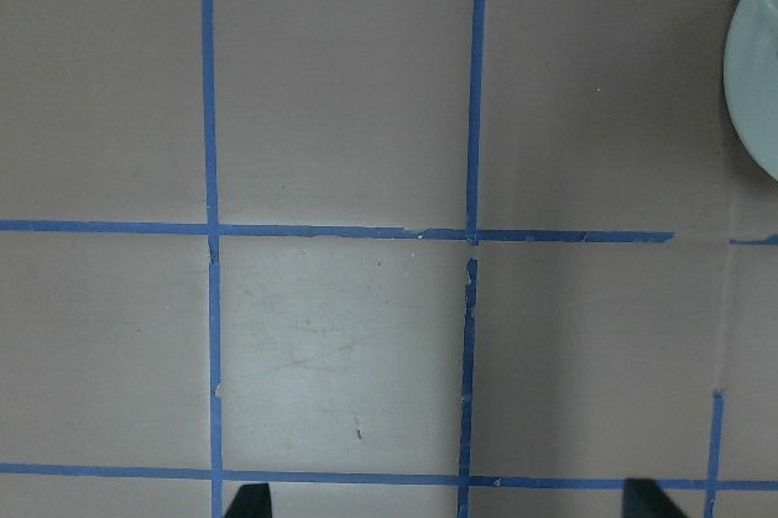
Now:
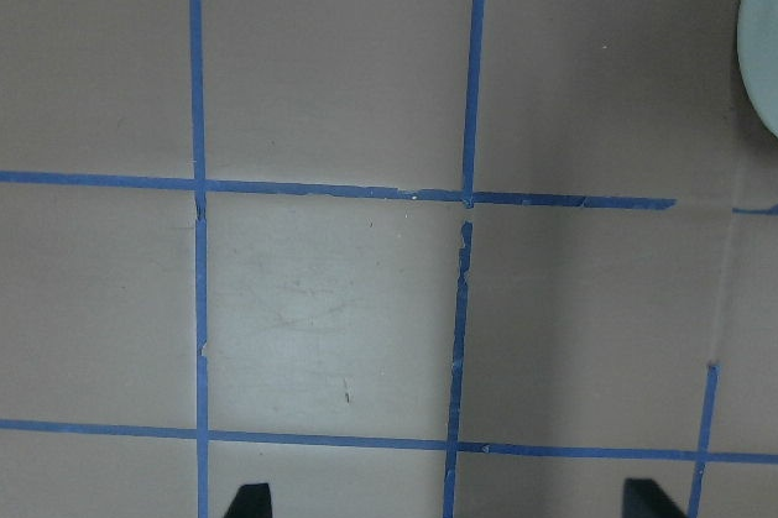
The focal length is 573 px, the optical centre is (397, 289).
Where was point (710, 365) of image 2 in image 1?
[715, 394]
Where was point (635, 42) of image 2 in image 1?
[627, 85]
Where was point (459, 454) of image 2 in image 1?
[471, 488]
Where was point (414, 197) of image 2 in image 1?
[421, 236]
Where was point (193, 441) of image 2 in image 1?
[207, 482]
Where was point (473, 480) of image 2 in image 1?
[485, 514]
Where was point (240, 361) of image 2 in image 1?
[253, 400]
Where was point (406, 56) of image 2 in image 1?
[409, 103]
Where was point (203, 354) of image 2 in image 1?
[217, 394]
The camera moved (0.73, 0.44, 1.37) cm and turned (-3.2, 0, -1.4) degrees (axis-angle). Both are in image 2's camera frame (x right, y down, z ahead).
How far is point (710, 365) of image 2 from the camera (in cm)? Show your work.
In image 1: (715, 394)
Lens distortion: small
Without the rotation = (715, 394) rotated by (3.2, 0, 1.4) degrees = (710, 369)
Parallax in y = 369 − 365 = 4 px, too small to triangulate
Estimated depth ≈ 53.7 cm
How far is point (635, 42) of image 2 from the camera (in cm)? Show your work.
In image 1: (627, 85)
Lens distortion: small
Without the rotation = (627, 85) rotated by (3.2, 0, 1.4) degrees = (637, 54)
Parallax in y = 54 − 42 = 12 px
Pixels from centre = 54 − 289 = -235 px
Depth = (focal length × move down − pixels from centre × move ahead) ÷ parallax = (573 × 0.44 − (-235) × 1.37) ÷ 12 = (252.12 − (-321.95)) ÷ 12 = 574.07 ÷ 12 = 47.8 cm
